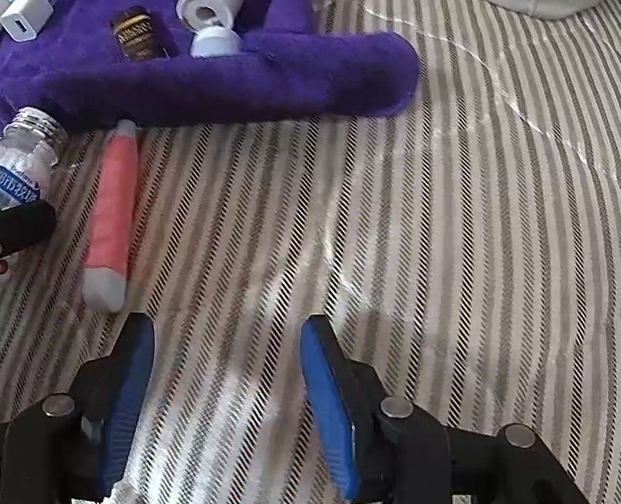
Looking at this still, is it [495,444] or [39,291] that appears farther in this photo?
[39,291]

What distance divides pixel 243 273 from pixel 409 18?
161 millimetres

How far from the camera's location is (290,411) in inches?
5.22

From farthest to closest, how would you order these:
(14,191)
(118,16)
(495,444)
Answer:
(118,16) > (14,191) > (495,444)

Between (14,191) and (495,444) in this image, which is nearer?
(495,444)

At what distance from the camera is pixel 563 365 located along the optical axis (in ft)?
0.42

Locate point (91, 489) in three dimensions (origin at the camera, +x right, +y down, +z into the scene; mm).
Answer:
(-36, 44, 60)

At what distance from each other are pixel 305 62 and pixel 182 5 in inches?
3.62

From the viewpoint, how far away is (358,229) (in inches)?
6.14

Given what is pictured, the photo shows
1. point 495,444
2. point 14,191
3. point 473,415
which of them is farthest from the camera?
point 14,191

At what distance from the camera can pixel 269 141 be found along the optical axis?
17.4 centimetres

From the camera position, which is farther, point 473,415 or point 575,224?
point 575,224

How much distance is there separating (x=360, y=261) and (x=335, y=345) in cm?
4.9

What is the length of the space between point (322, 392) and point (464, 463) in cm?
3.9

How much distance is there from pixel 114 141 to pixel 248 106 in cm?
6.3

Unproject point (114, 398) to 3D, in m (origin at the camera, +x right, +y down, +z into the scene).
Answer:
(-0.039, 0.032, 0.079)

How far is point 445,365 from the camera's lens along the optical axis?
135 millimetres

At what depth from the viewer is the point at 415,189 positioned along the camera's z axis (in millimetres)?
160

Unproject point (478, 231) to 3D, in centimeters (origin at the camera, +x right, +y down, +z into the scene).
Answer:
(6.4, -0.7, 15.1)

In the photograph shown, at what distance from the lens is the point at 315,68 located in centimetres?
14.3

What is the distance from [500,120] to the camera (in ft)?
0.56

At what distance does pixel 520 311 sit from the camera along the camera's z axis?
13.8 cm

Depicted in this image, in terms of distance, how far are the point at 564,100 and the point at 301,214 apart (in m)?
0.14
